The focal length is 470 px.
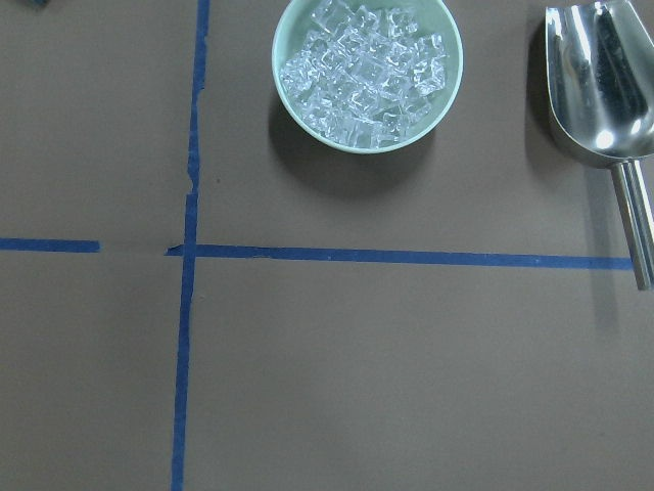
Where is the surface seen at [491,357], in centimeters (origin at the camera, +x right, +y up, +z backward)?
(13.1, -9.2, -38.2)

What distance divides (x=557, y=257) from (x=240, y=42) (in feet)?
1.032

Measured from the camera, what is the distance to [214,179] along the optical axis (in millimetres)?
385

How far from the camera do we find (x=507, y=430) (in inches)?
14.92

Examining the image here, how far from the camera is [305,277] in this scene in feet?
1.253

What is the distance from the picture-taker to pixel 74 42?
0.388 m

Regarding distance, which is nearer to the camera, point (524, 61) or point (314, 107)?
point (314, 107)

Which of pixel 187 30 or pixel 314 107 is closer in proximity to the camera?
pixel 314 107

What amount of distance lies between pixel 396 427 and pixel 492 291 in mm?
133

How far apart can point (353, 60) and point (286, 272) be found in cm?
17.1

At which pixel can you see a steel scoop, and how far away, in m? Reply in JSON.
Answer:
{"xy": [603, 82], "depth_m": 0.373}

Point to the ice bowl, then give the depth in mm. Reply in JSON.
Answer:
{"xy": [368, 73], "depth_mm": 356}

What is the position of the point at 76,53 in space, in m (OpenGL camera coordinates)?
(-0.207, 0.156, -0.387)

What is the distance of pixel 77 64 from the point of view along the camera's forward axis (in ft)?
1.269

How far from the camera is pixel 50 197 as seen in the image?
0.382 m

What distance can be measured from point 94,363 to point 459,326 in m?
0.294

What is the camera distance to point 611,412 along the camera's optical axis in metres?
0.381

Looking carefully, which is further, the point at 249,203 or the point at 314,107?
the point at 249,203

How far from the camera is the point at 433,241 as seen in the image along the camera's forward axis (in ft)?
1.264
